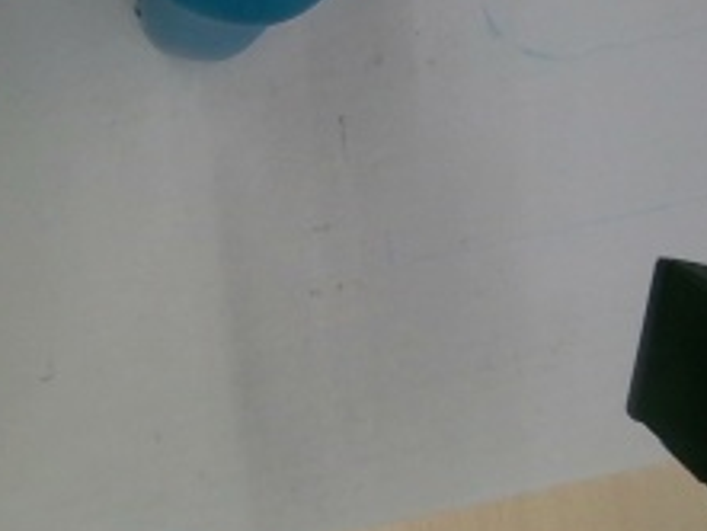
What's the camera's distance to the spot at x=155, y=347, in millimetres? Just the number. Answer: 280
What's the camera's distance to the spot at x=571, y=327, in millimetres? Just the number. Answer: 328
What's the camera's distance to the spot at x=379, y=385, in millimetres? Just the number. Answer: 310
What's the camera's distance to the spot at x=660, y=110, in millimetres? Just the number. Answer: 316
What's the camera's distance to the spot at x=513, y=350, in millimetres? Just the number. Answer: 323
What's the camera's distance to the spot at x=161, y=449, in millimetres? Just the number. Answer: 290
